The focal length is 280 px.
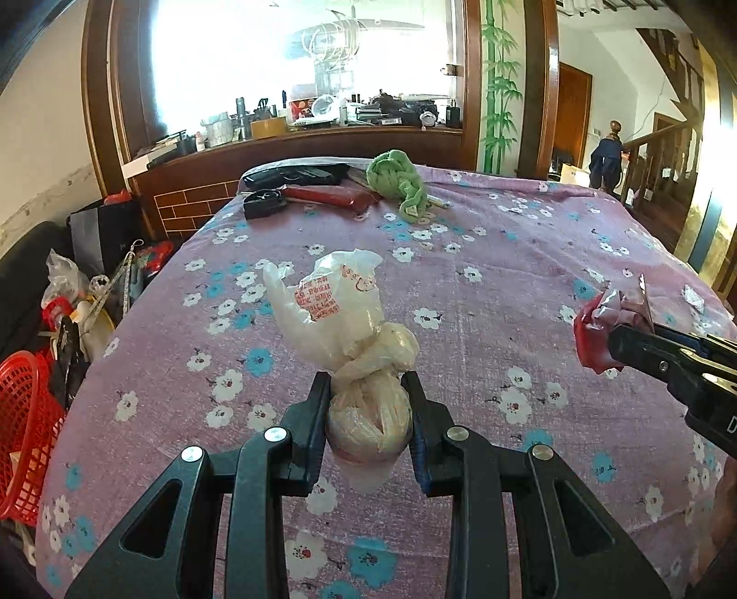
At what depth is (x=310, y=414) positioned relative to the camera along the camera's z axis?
8.8 cm

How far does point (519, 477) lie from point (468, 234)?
0.305 meters

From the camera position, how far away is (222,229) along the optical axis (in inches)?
13.86

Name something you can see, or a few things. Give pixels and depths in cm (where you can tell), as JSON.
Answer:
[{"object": "flat dark red packet", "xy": [332, 196], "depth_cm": 37.6}, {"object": "crumpled green cloth", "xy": [401, 184], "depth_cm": 37.0}, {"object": "red plastic mesh basket", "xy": [23, 415]}, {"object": "small black case", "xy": [264, 203], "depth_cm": 38.0}]

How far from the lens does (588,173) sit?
216.9 cm

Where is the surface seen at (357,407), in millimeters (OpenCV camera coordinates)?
(-3, 35, 93)

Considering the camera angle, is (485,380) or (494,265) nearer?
(485,380)

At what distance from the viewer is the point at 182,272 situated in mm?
274

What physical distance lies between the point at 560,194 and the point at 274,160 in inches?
28.36

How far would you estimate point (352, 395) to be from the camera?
9.9cm

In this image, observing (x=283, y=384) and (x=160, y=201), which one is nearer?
(x=283, y=384)

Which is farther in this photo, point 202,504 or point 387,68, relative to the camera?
point 387,68

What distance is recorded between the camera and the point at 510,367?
0.175 metres

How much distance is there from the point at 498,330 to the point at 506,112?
0.894m

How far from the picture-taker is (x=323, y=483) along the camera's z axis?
12.4 centimetres

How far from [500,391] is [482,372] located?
1.8 centimetres

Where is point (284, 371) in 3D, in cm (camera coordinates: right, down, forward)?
(-5.5, 4.3, 18.0)

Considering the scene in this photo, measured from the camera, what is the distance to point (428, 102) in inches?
26.05
